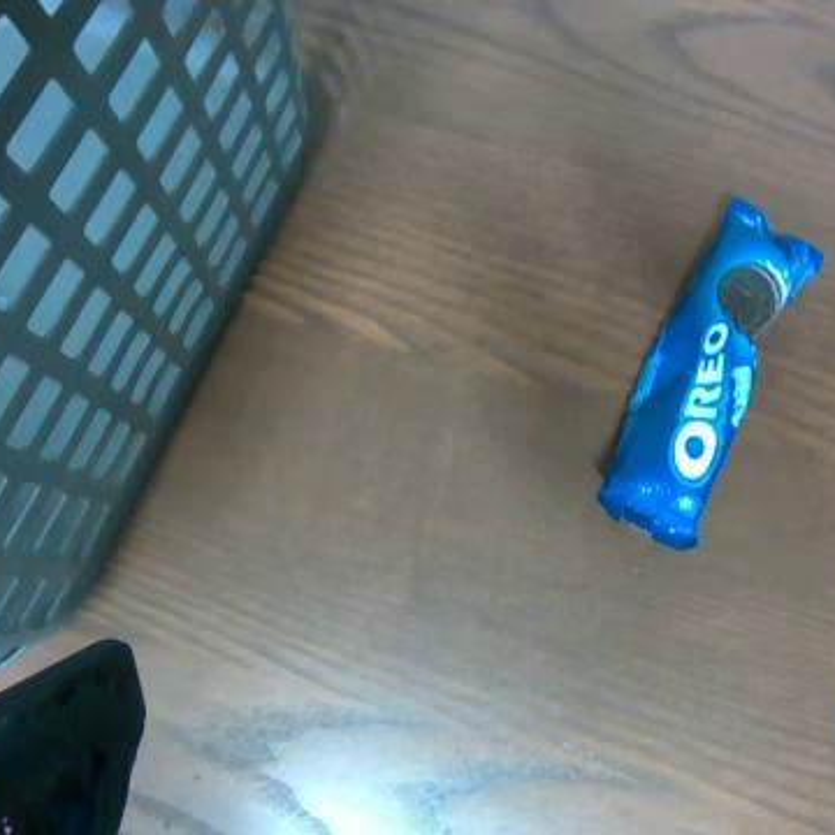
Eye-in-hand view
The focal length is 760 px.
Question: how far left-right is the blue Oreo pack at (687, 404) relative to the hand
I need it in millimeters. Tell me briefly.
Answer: 98 mm right.

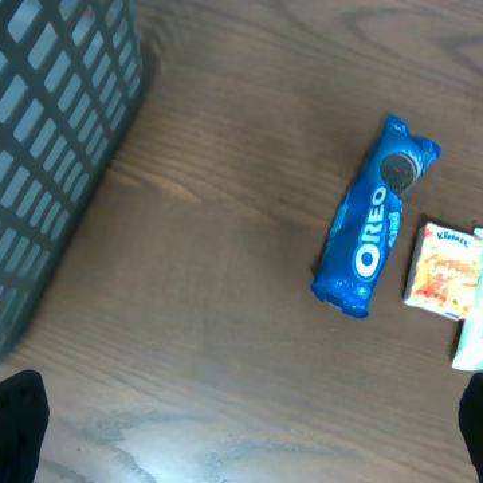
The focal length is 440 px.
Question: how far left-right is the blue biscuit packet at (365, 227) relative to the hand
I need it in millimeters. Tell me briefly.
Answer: 100 mm right.

